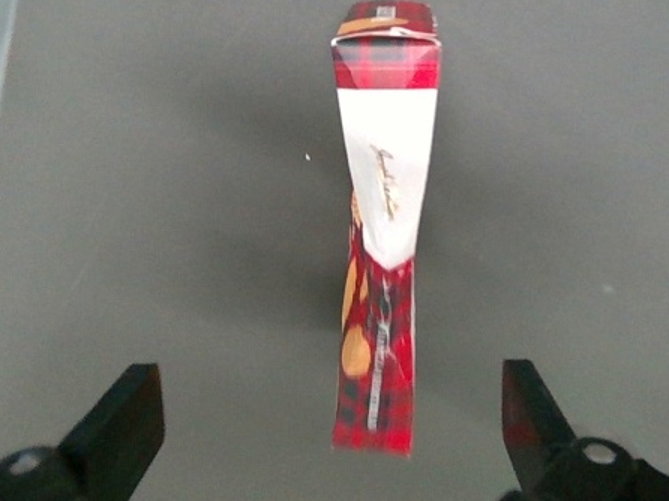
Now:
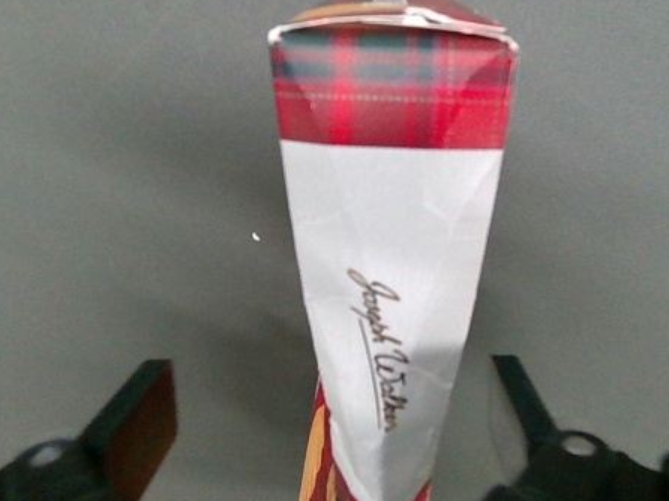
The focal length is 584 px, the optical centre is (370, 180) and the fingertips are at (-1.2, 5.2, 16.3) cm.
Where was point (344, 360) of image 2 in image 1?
[368, 188]
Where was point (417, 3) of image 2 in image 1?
[400, 16]
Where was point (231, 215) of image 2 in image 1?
[290, 145]
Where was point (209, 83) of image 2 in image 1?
[276, 59]
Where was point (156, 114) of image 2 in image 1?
[242, 81]
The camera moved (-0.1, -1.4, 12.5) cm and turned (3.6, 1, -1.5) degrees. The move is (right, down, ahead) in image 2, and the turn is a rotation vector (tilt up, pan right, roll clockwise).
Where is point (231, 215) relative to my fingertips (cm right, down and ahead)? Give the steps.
Same point in image 1: (290, 145)
Lens distortion: small
With the camera's turn undone = (290, 145) rotated by (-3.6, -1, 1.5) degrees = (280, 179)
Shift in x = 280 − 231 = 49 px
Pixels from centre = 280 − 370 = -90 px
Depth = (focal length × move right − pixels from centre × move ahead) / shift = (584 × (-0.1) − (-90) × 12.5) / 49 = (-58.4 − (-1125)) / 49 = 1066.6 / 49 = 21.8 cm
Right of the camera = (x − centre x) × depth / focal length = (231 − 370) × 21.8 / 584 = -5.2 cm
Down from the camera = (y − centre y) × depth / focal length = (215 − 180) × 21.8 / 584 = 1.3 cm
Offset = (right, down, depth) − fingertips = (-5.2, 1.3, 21.8) − (-1.2, 5.2, 16.3) = (-4.0, -3.9, 5.5) cm
Between the fingers? no
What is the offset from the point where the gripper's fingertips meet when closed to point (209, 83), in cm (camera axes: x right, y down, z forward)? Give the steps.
Same point in image 1: (276, 59)
Lens distortion: small
With the camera's turn undone = (276, 59) rotated by (-3.6, -1, 1.5) degrees = (269, 94)
Shift in x = 269 − 209 = 60 px
Pixels from centre = 269 − 370 = -101 px
Depth = (focal length × move right − pixels from centre × move ahead) / shift = (584 × (-0.1) − (-101) × 12.5) / 60 = (-58.4 − (-1262.5)) / 60 = 1204.1 / 60 = 20.1 cm
Right of the camera = (x − centre x) × depth / focal length = (209 − 370) × 20.1 / 584 = -5.5 cm
Down from the camera = (y − centre y) × depth / focal length = (83 − 180) × 20.1 / 584 = -3.3 cm
Offset = (right, down, depth) − fingertips = (-5.5, -3.3, 20.1) − (-1.2, 5.2, 16.3) = (-4.3, -8.5, 3.8) cm
Between the fingers? no
